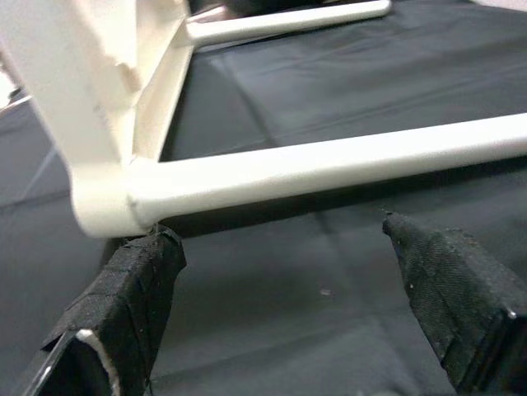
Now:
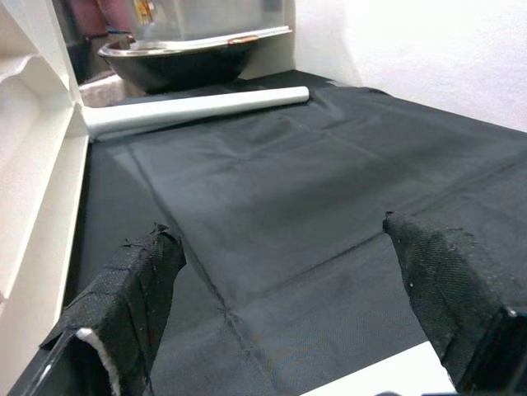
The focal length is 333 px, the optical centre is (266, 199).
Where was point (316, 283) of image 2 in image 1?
[332, 126]
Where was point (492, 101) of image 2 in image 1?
out of view
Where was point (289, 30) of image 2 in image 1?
out of view
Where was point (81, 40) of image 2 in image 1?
out of view
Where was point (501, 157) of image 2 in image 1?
out of view
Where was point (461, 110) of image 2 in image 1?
out of view
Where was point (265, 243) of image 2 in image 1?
[308, 108]
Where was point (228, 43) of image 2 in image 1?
out of view
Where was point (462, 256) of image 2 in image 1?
on the gripper
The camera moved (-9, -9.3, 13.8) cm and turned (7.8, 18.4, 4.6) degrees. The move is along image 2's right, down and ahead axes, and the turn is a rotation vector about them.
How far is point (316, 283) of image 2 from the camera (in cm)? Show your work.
Match in image 1: (332, 126)
Lens distortion: small
Without the rotation = (332, 126) rotated by (-7.8, -18.4, -4.6) degrees = (220, 173)
Parallax in y = 173 - 283 = -110 px
Pixels from centre = 173 - 199 = -26 px
Depth = (focal length × move down - pixels from centre × move ahead) / parallax = (333 × (-9.3) - (-26) × 13.8) / (-110) = (-3096.9 - (-358.8)) / (-110) = -2738.1 / (-110) = 24.9 cm
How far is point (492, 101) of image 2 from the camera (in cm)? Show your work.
Match in image 1: out of view, so can't triangulate
Depth ≈ 48.6 cm
